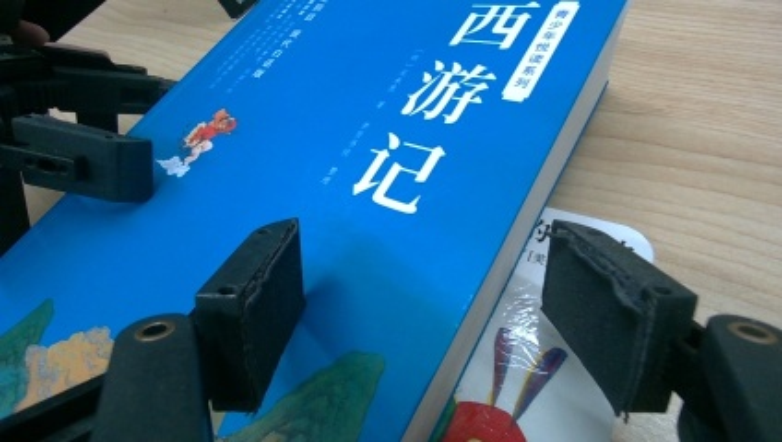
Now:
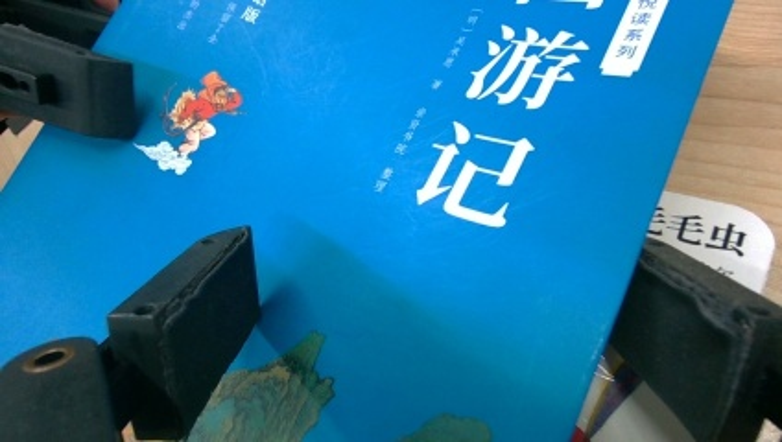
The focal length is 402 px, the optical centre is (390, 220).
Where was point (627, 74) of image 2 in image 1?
[520, 100]
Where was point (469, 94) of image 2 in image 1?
[403, 112]
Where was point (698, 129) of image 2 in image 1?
[590, 149]
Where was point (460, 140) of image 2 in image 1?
[391, 146]
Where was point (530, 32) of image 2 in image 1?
[455, 65]
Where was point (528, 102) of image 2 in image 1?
[446, 118]
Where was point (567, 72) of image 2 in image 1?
[477, 96]
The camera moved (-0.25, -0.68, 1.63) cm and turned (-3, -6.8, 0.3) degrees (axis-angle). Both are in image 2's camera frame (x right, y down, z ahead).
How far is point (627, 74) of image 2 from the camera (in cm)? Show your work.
Same point in image 1: (520, 100)
Lens distortion: small
Corrected for the turn = (520, 100) rotated by (3, 6.8, -0.3) degrees = (577, 69)
Disparity in x = 577 − 627 = -50 px
Pixels from centre = 577 − 390 = 187 px
Depth = (focal length × move right − pixels from centre × move ahead) ÷ disparity = (402 × (-0.25) − 187 × 1.63) ÷ (-50) = (-100.5 − 304.81) ÷ (-50) = -405.31 ÷ (-50) = 8.1 cm
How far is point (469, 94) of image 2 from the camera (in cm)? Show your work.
Same point in image 1: (403, 112)
Lens distortion: small
Corrected for the turn = (403, 112) rotated by (3, 6.8, -0.3) degrees = (451, 88)
Disparity in x = 451 − 469 = -18 px
Pixels from centre = 451 − 390 = 61 px
Depth = (focal length × move right − pixels from centre × move ahead) ÷ disparity = (402 × (-0.25) − 61 × 1.63) ÷ (-18) = (-100.5 − 99.43) ÷ (-18) = -199.93 ÷ (-18) = 11.1 cm
